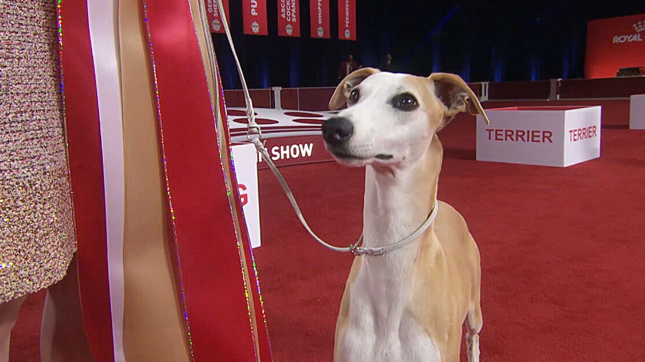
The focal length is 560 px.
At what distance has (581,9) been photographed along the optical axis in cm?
1580

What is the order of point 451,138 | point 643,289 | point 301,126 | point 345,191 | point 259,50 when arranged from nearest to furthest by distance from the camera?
1. point 643,289
2. point 345,191
3. point 301,126
4. point 451,138
5. point 259,50

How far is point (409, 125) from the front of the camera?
1236 millimetres

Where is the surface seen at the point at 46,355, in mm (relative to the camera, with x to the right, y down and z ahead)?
(-512, 324, 1037)

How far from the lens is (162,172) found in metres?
0.77

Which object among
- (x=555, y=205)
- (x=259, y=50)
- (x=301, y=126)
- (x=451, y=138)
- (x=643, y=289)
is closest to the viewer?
(x=643, y=289)

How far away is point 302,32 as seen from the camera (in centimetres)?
1333

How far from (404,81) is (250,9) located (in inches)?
394

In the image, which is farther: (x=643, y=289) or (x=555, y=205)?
(x=555, y=205)

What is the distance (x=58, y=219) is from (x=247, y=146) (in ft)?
7.59

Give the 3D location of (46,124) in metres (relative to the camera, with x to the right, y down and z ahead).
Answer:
(-0.35, -0.07, 0.71)

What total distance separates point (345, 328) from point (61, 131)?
0.82m

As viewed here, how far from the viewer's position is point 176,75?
787 mm

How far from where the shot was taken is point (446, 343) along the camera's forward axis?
1303mm

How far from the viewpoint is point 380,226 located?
128 centimetres

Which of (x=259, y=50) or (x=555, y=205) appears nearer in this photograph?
(x=555, y=205)

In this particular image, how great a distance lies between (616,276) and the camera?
104 inches

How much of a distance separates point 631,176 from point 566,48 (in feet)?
42.4

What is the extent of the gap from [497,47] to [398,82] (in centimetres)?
1713

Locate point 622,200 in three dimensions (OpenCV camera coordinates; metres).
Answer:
(2.19, 0.14, 4.08)

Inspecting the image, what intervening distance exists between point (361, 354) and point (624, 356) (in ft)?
3.80

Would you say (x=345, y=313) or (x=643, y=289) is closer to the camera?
(x=345, y=313)

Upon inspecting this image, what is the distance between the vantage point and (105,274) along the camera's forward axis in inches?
31.0
